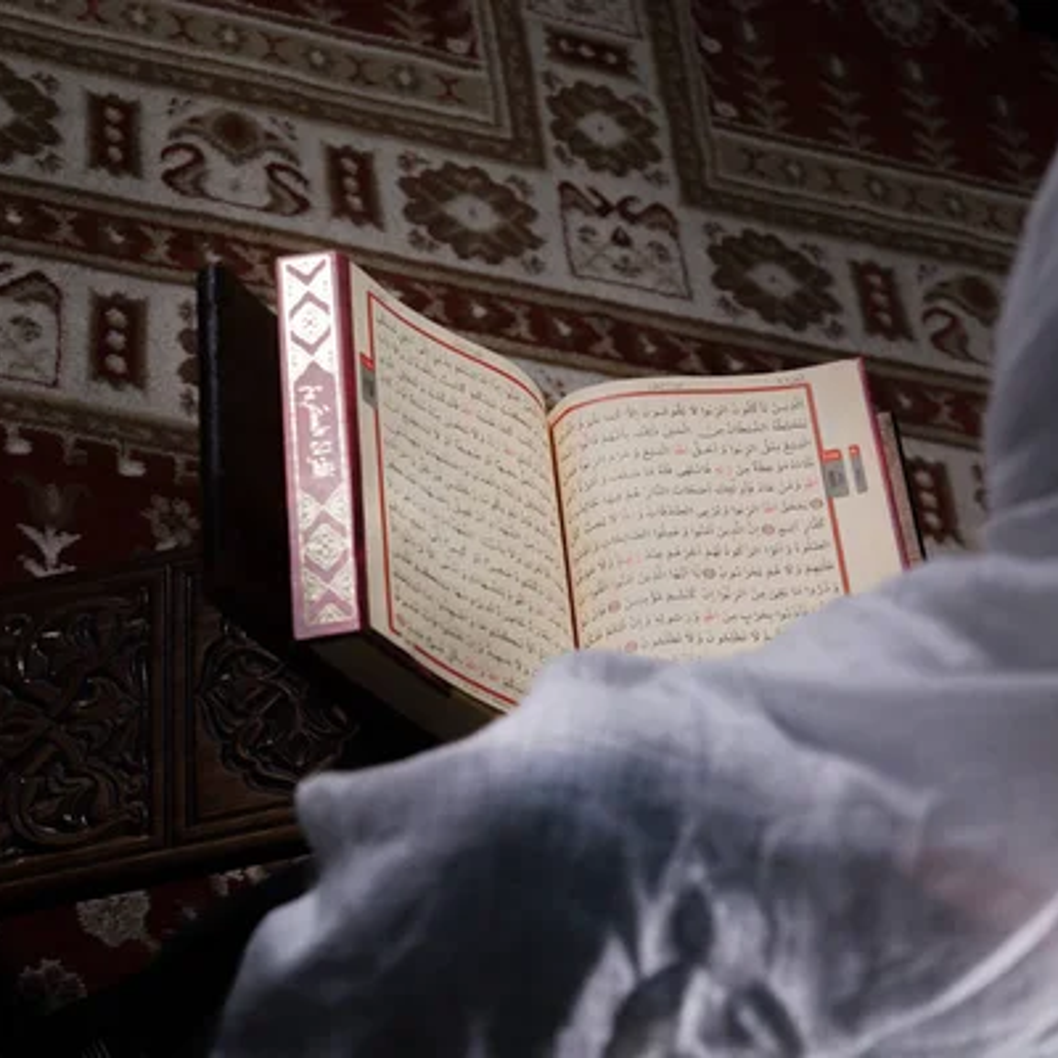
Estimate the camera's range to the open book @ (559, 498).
1.58 m
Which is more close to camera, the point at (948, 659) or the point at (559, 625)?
the point at (948, 659)
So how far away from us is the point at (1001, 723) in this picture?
0.99 m
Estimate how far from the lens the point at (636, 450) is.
1.57 m
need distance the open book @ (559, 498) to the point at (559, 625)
0.09 m
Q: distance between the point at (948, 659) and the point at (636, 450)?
0.60 m
